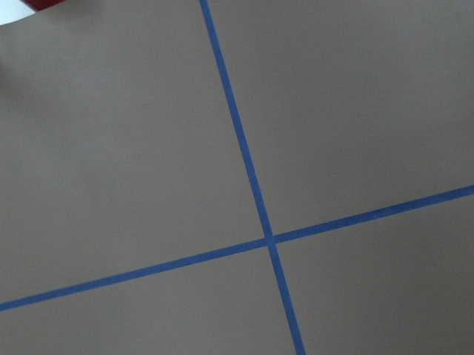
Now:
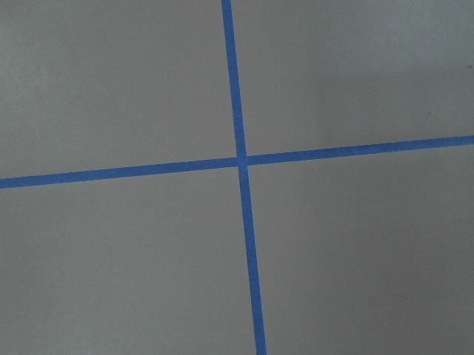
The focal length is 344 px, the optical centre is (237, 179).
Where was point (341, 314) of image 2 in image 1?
out of view
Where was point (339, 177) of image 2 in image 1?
[362, 242]
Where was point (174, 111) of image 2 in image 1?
[205, 206]
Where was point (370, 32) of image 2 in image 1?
[369, 102]
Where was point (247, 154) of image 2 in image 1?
[274, 233]
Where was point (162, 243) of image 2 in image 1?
[214, 322]
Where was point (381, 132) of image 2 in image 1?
[395, 193]
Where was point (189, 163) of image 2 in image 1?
[225, 249]
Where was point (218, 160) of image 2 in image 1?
[249, 243]
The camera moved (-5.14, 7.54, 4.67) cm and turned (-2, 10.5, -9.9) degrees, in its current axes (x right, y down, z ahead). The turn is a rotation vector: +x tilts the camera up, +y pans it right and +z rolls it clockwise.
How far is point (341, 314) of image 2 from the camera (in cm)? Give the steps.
Match in image 1: out of view, so can't triangulate
Depth ~ 34.8 cm
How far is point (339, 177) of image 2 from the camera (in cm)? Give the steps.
Match in image 1: (362, 242)
Lens distortion: small
Without the rotation = (362, 242) rotated by (2, -10.5, 9.9) degrees = (283, 241)
Shift in y = 241 - 177 = 64 px
Pixels from centre = 241 - 179 = 62 px
Depth = (focal length * move down - pixels from centre * move ahead) / shift = (344 * 7.54 - 62 * 4.67) / 64 = (2593.76 - 289.54) / 64 = 2304.22 / 64 = 36.0 cm
